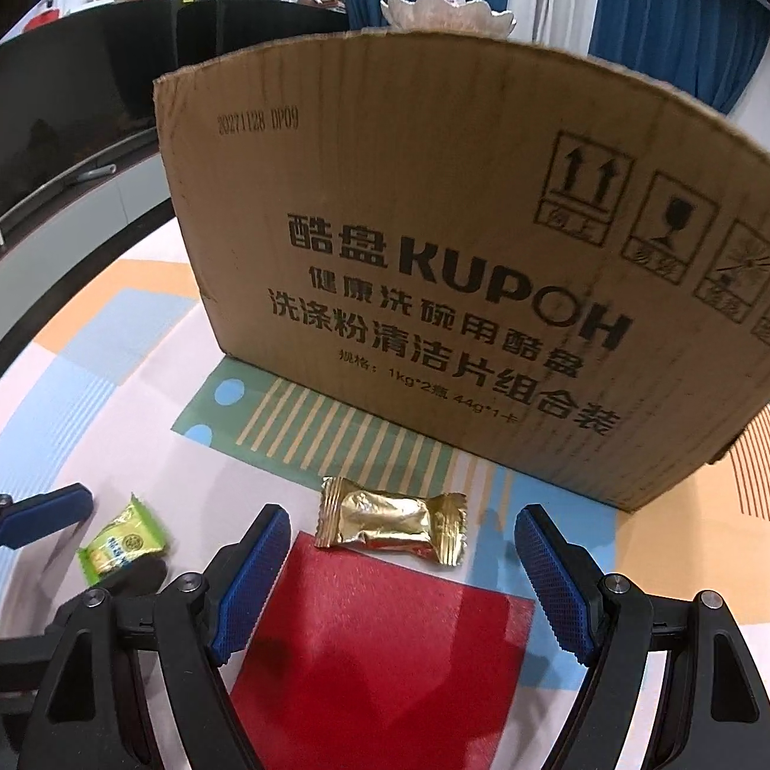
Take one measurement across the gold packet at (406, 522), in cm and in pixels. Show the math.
Real size ≈ 5.7 cm
Edges: (319, 511), (465, 530)
Apparent size = √((465 − 319)² + (530 − 511)²) = 147 px
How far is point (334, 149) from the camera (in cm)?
7.5
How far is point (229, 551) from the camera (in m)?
0.09
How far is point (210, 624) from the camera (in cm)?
6.3
